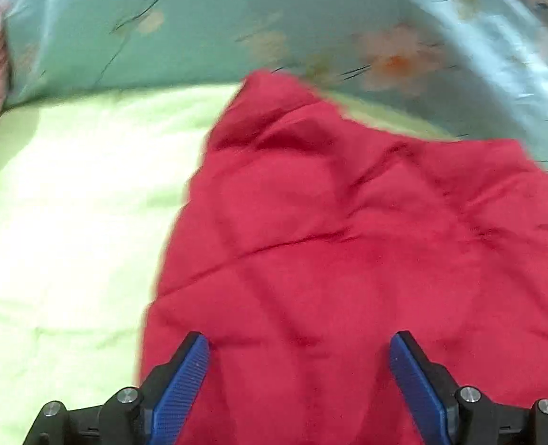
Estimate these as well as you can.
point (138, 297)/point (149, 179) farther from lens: Point (149, 179).
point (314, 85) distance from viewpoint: 32.6 cm.
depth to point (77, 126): 29.3 cm.
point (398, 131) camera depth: 33.4 cm.
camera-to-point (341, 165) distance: 18.3 cm.
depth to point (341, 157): 18.4 cm.
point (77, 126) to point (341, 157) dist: 32.2 cm.
